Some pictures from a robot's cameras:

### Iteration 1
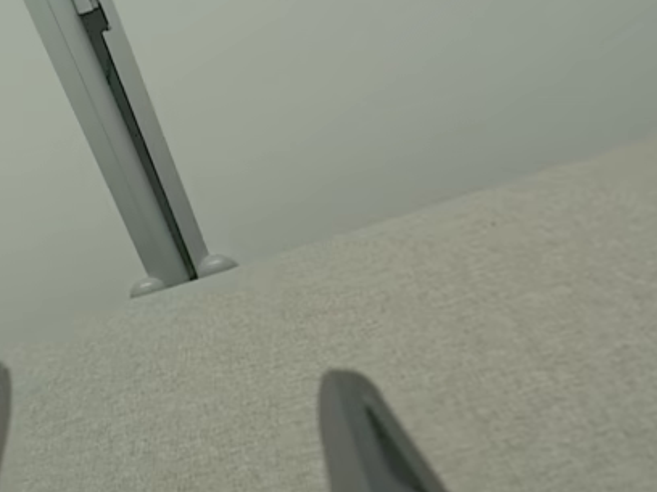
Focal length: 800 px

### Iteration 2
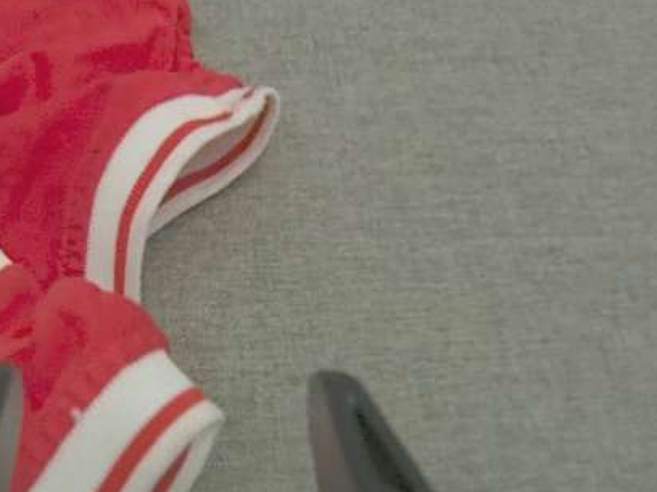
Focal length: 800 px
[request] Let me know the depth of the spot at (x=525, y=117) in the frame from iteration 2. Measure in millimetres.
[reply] approx. 231 mm
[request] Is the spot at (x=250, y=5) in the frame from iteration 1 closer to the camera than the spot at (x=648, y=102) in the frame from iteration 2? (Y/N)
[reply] N
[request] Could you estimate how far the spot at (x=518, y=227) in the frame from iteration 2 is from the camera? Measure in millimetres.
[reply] approx. 214 mm
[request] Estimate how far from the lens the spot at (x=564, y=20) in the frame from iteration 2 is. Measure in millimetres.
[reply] approx. 252 mm
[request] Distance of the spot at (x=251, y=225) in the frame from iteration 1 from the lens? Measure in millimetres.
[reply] approx. 747 mm
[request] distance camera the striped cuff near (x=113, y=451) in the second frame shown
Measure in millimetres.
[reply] approx. 134 mm
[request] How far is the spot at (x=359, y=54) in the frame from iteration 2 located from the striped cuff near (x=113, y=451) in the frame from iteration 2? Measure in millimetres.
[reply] approx. 138 mm
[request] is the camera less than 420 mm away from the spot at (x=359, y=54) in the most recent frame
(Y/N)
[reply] Y
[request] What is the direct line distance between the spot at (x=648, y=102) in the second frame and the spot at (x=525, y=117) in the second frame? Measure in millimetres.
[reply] approx. 37 mm
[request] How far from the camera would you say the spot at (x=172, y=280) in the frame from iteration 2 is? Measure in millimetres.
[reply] approx. 186 mm
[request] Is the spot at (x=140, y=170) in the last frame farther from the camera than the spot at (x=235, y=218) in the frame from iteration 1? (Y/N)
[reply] N
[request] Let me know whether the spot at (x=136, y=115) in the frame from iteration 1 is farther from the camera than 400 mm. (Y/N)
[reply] Y
